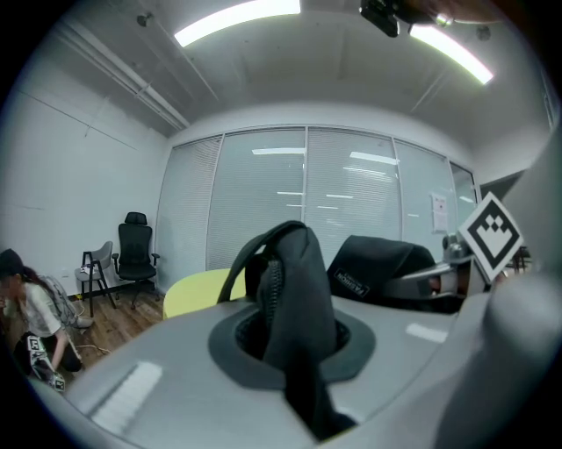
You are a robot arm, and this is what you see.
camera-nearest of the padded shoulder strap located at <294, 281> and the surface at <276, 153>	The padded shoulder strap located at <294, 281>
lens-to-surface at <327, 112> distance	140 centimeters
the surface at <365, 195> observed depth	128 centimeters
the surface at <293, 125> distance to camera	143 centimeters
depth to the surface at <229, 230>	143 centimeters
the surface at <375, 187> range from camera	127 centimeters
